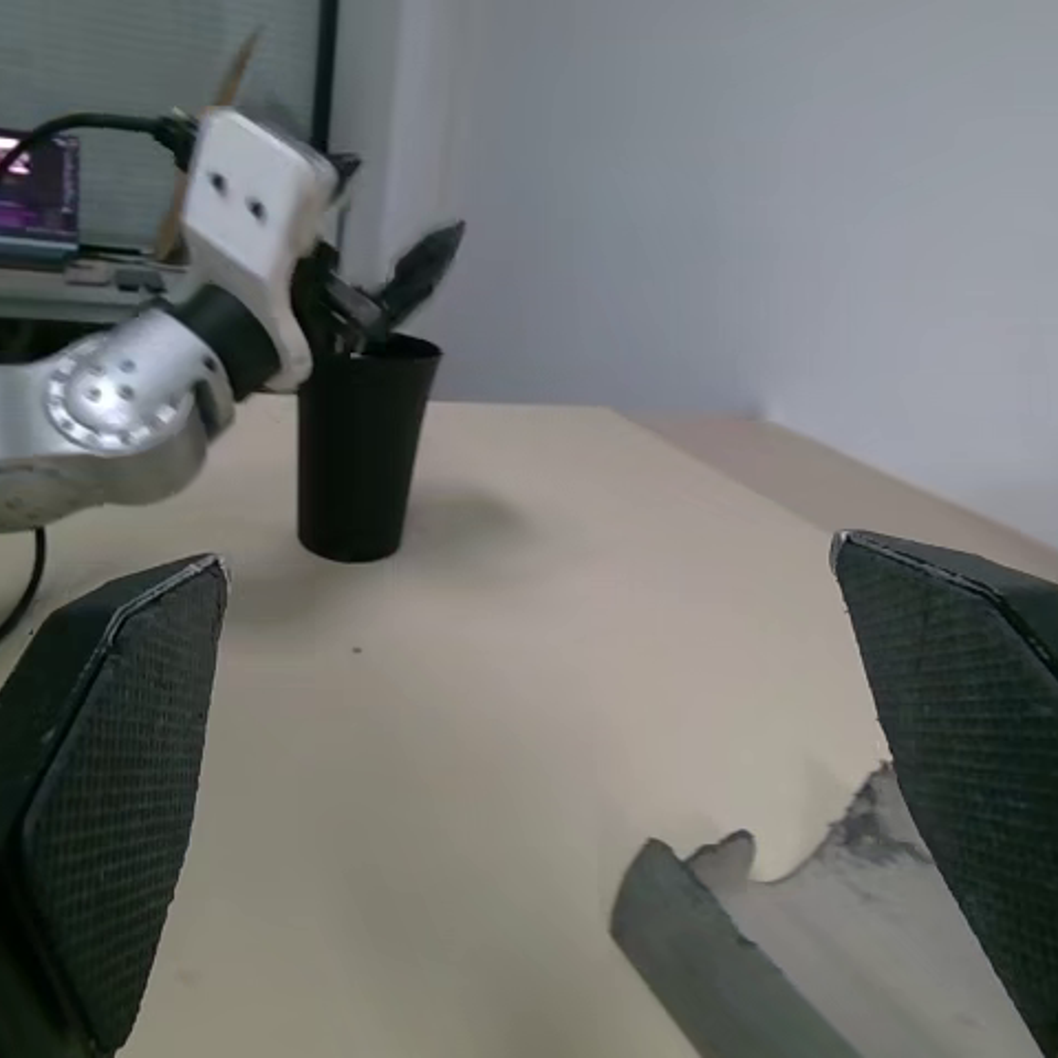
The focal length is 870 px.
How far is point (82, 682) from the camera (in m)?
0.066
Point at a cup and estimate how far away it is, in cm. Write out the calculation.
Pixel: (340, 435)
Edge pixels: (300, 433), (415, 457)
Size in the image = sqrt((415 - 300)^2 + (457 - 433)^2) = 117 px
Physical size: about 6.2 cm
Distance from the camera = focal length * physical size / size in the image = 870 * 6.2 / 117 = 46.1 cm
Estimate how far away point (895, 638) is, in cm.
8.7
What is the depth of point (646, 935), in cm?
23.7
